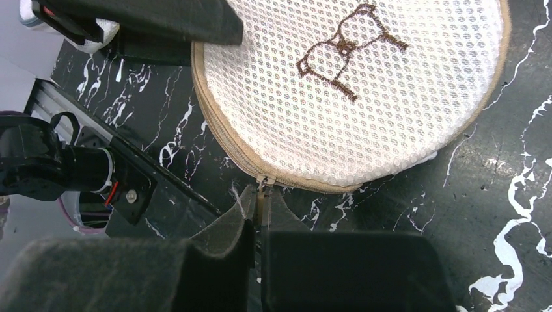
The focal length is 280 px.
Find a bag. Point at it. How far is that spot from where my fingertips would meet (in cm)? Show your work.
Where the fingertips would meet: pixel (261, 192), depth ≈ 14.9 cm
Bag: pixel (355, 81), depth ≈ 14.0 cm
Ahead = object depth - fingertip depth = 14.0 - 14.9 = -0.9 cm
Right of the fingertips ≈ 4.7 cm
Down from the fingertips ≈ -5.6 cm
Straight-line distance = √(ahead² + right² + down²) = √((-0.9)² + 4.7² + (-5.6)²) = 7.4 cm
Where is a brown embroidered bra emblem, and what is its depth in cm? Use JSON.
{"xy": [338, 43], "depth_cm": 14.0}
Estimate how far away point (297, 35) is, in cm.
14.3
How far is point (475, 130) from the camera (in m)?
0.214
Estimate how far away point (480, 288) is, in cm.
20.2
